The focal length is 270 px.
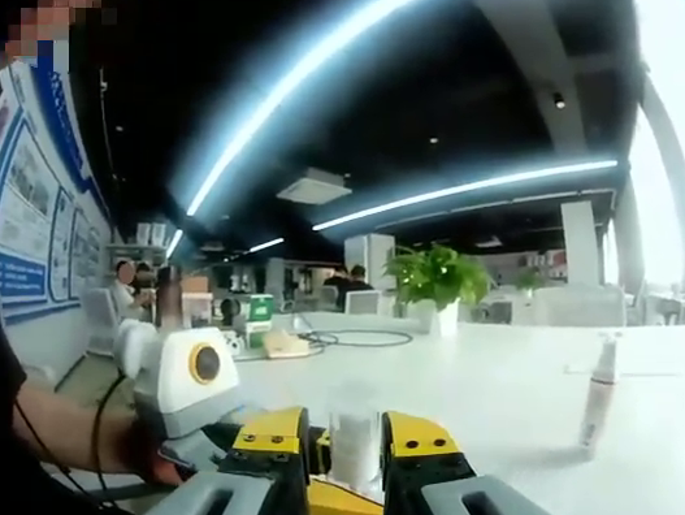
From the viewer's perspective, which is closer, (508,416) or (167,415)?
(167,415)

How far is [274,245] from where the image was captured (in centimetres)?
571.9

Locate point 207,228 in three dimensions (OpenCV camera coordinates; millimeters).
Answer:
(-2823, -655, 5266)

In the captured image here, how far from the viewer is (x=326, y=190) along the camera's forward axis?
411.6 centimetres

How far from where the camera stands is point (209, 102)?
2204 millimetres

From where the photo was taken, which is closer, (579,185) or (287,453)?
(287,453)

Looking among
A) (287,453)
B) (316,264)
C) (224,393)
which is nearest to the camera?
(287,453)

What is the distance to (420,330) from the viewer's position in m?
0.990

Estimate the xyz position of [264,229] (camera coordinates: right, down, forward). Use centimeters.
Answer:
(-159.7, -58.8, 549.5)

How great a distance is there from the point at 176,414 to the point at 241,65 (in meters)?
2.576

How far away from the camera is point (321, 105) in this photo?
2.481 meters

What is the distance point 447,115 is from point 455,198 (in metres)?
2.037

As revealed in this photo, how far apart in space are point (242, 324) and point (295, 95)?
238.5 cm

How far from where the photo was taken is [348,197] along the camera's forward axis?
4.414 metres

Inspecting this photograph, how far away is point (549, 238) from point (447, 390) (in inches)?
213.39

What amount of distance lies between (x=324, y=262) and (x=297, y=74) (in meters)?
4.213

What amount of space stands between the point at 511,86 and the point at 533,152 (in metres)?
1.235

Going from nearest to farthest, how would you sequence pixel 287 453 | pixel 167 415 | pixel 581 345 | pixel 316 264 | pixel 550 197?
pixel 287 453 < pixel 167 415 < pixel 581 345 < pixel 550 197 < pixel 316 264

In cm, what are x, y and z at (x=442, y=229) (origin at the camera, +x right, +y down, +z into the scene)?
(199.6, -58.4, 526.7)

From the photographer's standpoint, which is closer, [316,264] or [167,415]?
[167,415]

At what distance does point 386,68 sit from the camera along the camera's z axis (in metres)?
1.969

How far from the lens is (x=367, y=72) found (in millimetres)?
2032

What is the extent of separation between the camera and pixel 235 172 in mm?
3597
